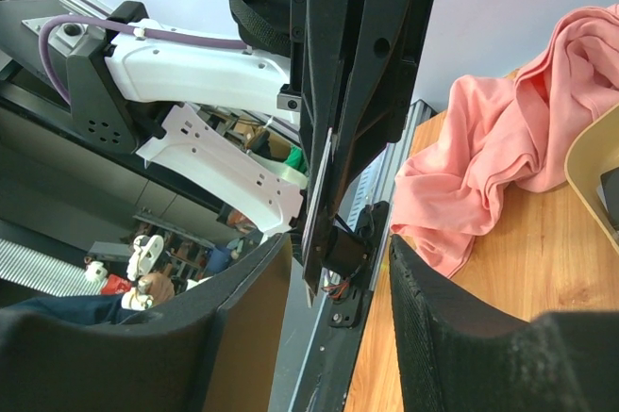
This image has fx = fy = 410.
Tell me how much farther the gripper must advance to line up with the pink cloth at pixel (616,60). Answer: around 8.8 inches
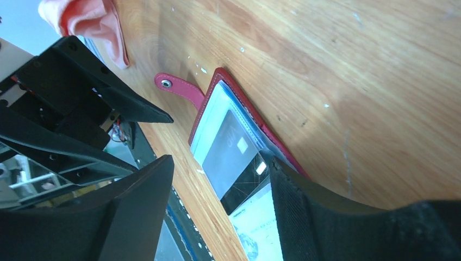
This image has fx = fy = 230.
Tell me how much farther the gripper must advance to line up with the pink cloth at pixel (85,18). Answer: around 10.3 inches
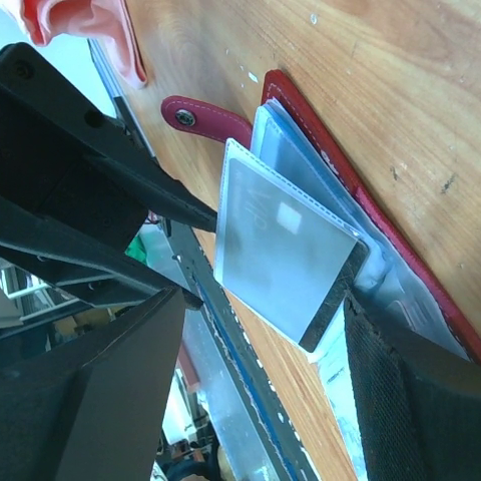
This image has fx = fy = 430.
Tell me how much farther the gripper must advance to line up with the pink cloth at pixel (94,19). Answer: around 11.6 inches
